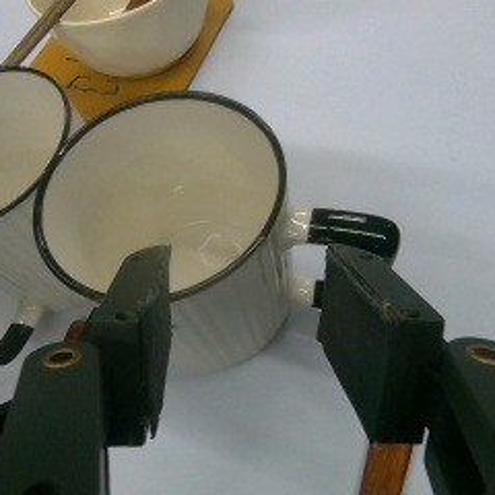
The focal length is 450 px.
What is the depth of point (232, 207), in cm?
22.3
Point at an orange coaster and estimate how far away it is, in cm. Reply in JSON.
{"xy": [97, 91], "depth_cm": 32.1}
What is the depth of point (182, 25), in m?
0.275
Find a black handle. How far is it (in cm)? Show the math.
Location: (361, 232)
Edges: (310, 220), (399, 243)
Apparent size = √((399 - 310)² + (243 - 220)²) = 92 px
Physical size ≈ 2.9 cm
Depth = focal length × physical size / apparent size = 450 × 2.9 / 92 = 14.2 cm
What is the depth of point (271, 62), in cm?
30.3
